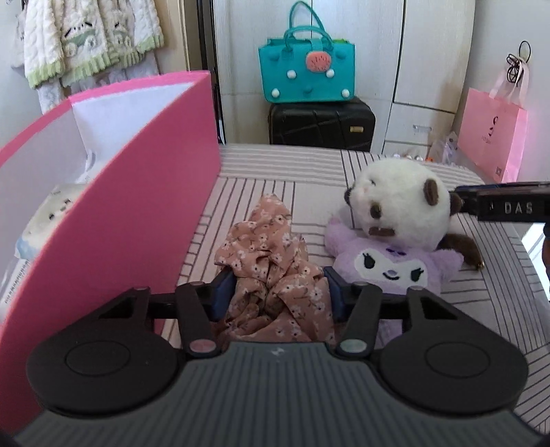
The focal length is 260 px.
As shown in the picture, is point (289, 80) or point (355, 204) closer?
point (355, 204)

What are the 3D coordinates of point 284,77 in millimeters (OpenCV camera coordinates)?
(24, -418, 720)

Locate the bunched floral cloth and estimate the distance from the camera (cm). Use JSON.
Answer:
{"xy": [272, 271], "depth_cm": 13.0}

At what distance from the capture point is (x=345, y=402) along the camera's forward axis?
1.60 inches

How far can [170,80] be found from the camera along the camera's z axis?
214 millimetres

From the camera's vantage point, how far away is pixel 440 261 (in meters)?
0.154

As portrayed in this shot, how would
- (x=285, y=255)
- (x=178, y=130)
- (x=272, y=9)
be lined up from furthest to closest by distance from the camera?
1. (x=272, y=9)
2. (x=178, y=130)
3. (x=285, y=255)

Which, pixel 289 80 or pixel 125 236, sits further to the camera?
pixel 289 80

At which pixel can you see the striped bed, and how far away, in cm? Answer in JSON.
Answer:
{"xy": [329, 166], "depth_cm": 28.8}

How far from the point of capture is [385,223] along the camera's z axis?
155 millimetres

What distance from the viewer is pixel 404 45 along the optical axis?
744 millimetres

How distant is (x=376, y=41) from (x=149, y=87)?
2.927ft

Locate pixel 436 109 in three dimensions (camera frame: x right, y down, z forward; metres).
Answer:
(0.706, -0.451, 0.908)

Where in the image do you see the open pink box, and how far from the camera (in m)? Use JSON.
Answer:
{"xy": [144, 213], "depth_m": 0.129}

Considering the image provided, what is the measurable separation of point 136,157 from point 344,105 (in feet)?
2.634

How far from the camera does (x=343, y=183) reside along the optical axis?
0.265 meters

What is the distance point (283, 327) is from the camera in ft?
0.354

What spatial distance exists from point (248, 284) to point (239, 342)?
0.202 feet

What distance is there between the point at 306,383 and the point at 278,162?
263 millimetres

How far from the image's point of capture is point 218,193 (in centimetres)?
25.3
